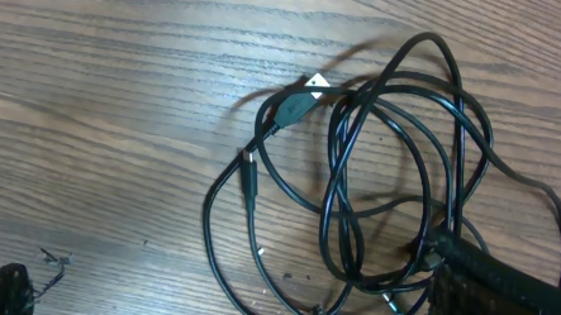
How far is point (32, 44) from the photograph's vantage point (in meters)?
0.220

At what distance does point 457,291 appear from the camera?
0.090m

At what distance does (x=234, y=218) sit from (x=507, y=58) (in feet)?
0.754

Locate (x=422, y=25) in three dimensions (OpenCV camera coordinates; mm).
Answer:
(97, -91, 292)

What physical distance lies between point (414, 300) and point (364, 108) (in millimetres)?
163

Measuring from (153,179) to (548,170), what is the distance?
0.991 feet

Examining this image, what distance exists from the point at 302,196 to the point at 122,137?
0.125 m

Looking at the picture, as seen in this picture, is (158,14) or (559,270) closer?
(158,14)

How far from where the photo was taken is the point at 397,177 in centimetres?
30.5

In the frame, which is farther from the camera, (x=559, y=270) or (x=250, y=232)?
(x=559, y=270)

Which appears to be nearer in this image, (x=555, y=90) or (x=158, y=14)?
(x=158, y=14)

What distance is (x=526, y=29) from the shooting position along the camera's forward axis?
317 millimetres

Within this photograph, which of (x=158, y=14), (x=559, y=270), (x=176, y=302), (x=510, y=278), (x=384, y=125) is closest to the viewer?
(x=510, y=278)

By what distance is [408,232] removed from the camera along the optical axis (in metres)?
0.315

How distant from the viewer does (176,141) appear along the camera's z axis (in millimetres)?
254

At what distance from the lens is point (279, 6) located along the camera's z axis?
0.260 meters

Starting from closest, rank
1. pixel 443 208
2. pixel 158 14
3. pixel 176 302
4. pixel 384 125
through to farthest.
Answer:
pixel 158 14, pixel 176 302, pixel 384 125, pixel 443 208

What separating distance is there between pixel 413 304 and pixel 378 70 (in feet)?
0.585

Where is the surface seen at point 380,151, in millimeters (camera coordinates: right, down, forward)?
(69, -5, 297)

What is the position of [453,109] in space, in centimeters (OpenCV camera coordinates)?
(12.1, -3.4, 30.1)

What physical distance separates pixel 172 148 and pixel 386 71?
0.489 feet

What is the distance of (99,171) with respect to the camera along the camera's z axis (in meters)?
0.243

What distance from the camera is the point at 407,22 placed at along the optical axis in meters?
0.288
